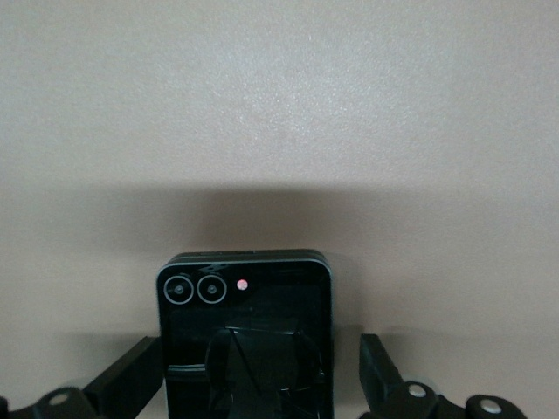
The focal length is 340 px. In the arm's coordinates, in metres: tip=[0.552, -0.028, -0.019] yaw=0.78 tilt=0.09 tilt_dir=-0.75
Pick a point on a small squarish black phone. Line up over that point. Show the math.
Small squarish black phone: at (244, 328)
Where the gripper would land: (260, 341)
Error right in the image: about -0.004 m
Error up in the image: about 0.021 m
Image right, in the arm's axes = (cos(yaw), sin(yaw)) = (cos(0.78), sin(0.78)) = (0.711, 0.703)
Image up, in the arm's axes = (-sin(yaw), cos(yaw)) = (-0.703, 0.711)
Move = error right * image right + error up * image up = -0.004 * (0.711, 0.703) + 0.021 * (-0.703, 0.711) = (-0.018, 0.012) m
Target = tip + move = (0.552, -0.028) + (-0.018, 0.012) = (0.534, -0.016) m
Length of the move = sqrt((-0.018)^2 + 0.012^2) = 0.022 m
Lined up before moving (within 0.02 m)? 0.022 >= 0.02, so no
